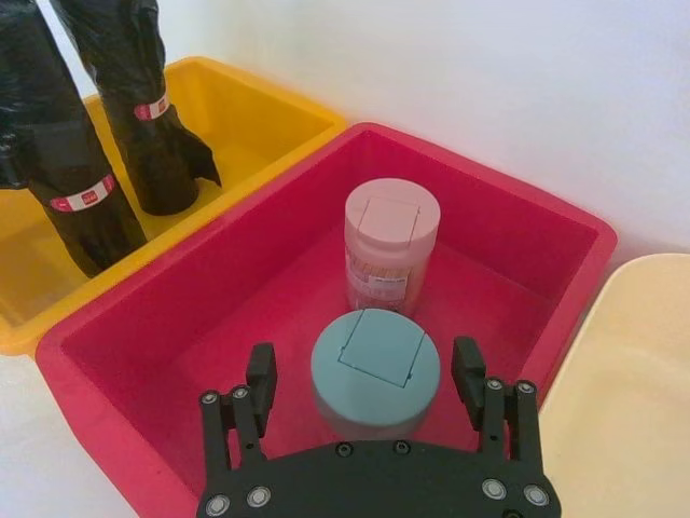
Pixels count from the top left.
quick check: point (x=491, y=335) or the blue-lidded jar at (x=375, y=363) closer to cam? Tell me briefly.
The blue-lidded jar at (x=375, y=363) is closer to the camera.
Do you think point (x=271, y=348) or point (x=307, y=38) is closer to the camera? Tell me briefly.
Going with point (x=271, y=348).
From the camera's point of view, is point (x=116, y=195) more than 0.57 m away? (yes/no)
No.
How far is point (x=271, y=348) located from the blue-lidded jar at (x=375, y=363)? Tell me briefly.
Around 0.042 m.
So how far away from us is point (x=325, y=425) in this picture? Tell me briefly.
Looks like 0.229 m.
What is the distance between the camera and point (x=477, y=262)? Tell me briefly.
That's 0.297 m.
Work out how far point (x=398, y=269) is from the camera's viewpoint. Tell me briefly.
Roughly 0.219 m.
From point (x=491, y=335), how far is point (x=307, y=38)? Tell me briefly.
About 0.243 m, straight-line.
